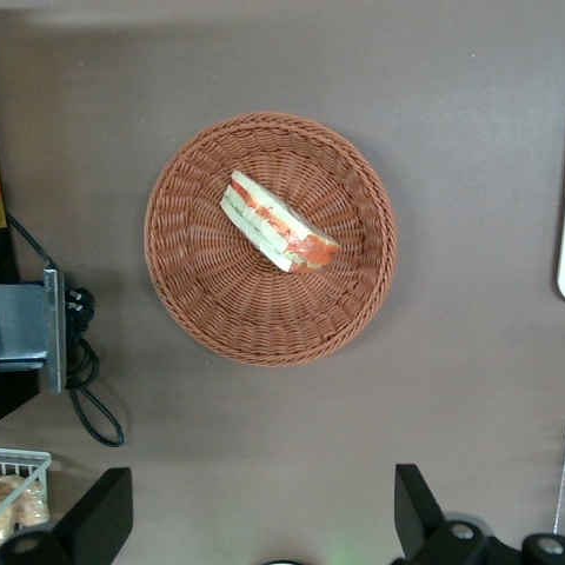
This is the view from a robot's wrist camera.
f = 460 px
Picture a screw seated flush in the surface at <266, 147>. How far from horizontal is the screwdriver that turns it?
about 40°
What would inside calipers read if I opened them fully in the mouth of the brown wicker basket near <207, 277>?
about 27.2 centimeters
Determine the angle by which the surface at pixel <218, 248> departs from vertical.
about 82°
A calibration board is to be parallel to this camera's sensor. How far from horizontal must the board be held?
about 13°
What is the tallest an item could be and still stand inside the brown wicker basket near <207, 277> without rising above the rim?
about 4.9 centimeters
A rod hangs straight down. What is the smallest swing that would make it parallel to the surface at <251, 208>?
about 49°
